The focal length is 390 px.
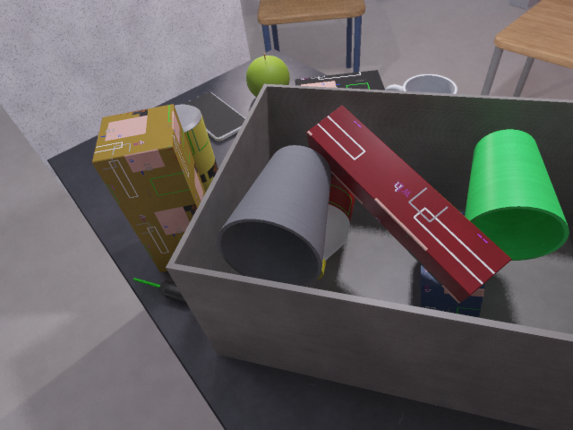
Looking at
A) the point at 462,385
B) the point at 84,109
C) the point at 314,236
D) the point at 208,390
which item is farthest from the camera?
the point at 84,109

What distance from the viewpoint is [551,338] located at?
0.24 meters

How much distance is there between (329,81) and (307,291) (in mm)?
432

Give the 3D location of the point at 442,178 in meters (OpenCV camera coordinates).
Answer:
(0.196, -0.045, 0.493)

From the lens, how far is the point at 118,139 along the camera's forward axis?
38.5cm

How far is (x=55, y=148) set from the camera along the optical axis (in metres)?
0.81

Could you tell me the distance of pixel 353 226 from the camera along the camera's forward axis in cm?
52.2

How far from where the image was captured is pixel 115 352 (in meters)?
1.20

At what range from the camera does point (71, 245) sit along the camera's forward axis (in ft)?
4.94

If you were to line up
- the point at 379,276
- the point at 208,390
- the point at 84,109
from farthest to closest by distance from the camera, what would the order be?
the point at 84,109, the point at 379,276, the point at 208,390

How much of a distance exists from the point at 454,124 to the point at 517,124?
6.1cm

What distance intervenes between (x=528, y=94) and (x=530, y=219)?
5.992ft

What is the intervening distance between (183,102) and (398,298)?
0.56 meters

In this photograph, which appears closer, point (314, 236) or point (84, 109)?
point (314, 236)

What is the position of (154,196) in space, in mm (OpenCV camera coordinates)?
(-138, -19, 410)

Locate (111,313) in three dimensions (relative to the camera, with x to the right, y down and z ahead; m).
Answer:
(-0.574, 0.322, 1.292)

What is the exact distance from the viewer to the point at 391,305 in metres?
0.26

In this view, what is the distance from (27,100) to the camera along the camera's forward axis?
73.2 cm

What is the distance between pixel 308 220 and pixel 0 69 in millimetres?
683

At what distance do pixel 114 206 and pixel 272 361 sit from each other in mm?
355

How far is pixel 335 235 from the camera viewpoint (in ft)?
1.29

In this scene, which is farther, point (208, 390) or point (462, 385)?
point (208, 390)
